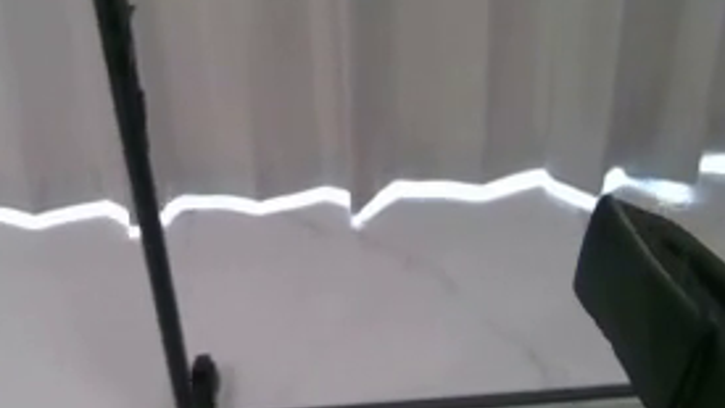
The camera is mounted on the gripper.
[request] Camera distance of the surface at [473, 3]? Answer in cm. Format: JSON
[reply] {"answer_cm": 153.9}
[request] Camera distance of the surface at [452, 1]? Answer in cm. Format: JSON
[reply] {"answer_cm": 153.7}
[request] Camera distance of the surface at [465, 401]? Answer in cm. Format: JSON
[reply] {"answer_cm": 113.8}
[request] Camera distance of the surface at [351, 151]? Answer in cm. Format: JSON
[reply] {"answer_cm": 161.3}
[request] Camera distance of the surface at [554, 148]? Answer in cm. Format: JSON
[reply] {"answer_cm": 168.4}
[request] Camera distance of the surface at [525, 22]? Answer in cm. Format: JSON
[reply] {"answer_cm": 157.5}
